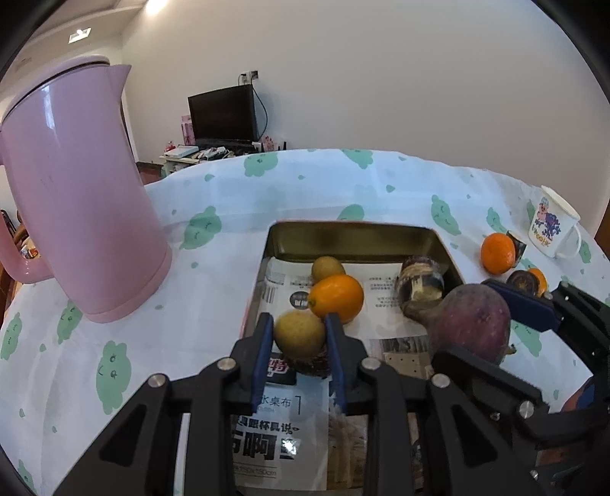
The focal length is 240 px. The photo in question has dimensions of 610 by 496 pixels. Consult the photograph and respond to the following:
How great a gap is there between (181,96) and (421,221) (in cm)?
256.8

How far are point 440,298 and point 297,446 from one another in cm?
13.7

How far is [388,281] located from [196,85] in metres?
2.355

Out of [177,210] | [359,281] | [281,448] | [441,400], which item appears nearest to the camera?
[441,400]

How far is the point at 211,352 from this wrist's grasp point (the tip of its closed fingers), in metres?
0.074

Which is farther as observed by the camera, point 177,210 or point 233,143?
point 233,143

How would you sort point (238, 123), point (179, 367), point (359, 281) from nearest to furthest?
point (179, 367), point (359, 281), point (238, 123)

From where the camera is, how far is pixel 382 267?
0.695ft

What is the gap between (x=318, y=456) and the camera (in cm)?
9.8

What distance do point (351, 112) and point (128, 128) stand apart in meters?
3.734

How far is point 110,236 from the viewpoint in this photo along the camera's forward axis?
0.144 metres

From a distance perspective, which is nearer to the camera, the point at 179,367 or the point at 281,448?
the point at 281,448

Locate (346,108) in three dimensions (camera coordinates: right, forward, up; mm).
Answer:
(278, 1127, 887)

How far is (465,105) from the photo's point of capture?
0.744m

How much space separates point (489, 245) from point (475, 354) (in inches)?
7.71

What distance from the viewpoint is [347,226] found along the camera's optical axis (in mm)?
195

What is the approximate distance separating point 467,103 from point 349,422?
1.353 metres

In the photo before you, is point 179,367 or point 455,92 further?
point 455,92

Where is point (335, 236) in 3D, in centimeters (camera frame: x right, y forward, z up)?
(3.2, 20.4, 2.2)

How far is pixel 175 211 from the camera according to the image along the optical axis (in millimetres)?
262

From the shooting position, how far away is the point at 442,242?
16.9 centimetres

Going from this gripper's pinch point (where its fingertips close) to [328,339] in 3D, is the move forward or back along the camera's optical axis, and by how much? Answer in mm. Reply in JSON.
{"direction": "back", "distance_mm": 27}

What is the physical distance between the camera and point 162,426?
48 mm

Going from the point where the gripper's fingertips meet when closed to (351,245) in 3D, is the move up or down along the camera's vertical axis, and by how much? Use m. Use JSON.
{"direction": "up", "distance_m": 0.049}

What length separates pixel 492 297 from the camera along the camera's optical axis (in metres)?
0.077

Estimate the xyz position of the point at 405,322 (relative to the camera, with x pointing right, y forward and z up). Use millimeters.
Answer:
(84, 166, -48)

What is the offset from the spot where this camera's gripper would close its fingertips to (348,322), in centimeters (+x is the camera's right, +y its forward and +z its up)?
(3.8, 3.9, -1.2)
